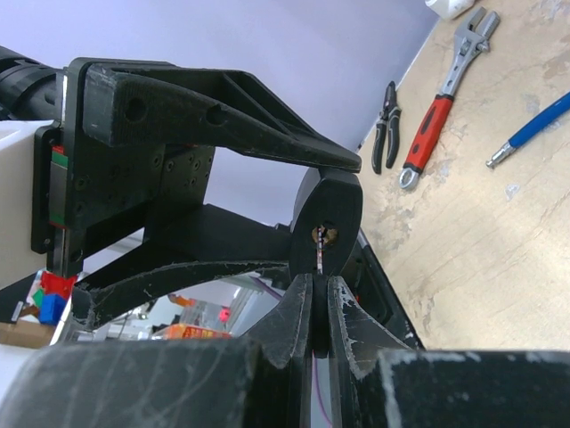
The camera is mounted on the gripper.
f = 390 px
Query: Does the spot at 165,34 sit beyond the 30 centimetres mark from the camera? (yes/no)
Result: yes
